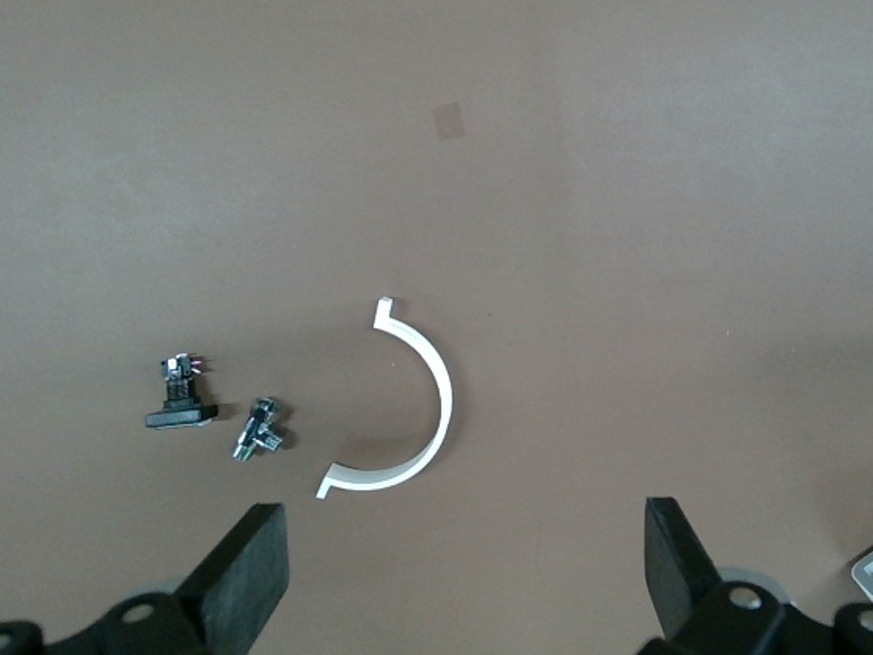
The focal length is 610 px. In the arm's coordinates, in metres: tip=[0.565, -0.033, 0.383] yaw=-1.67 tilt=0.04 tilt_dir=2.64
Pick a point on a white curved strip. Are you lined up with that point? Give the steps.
White curved strip: at (347, 478)
Spot straight below the gripper: (503, 299)
Error right in the picture ≈ -0.146 m
Error up in the picture ≈ -0.159 m
Picture right, in the arm's axes = (cos(yaw), sin(yaw)) = (cos(-1.67), sin(-1.67)) = (-0.099, -0.995)
Picture up, in the arm's axes = (-sin(yaw), cos(yaw)) = (0.995, -0.099)
Move = error right · picture right + error up · picture up = -0.146 · (-0.099, -0.995) + (-0.159) · (0.995, -0.099) = (-0.144, 0.161) m
Goal = tip + move = (0.565, -0.033) + (-0.144, 0.161) = (0.421, 0.128) m
Length of the move = √((-0.144)² + 0.161²) = 0.216 m
Lined up (within 0.02 m)? 0.216 ≥ 0.02, so no
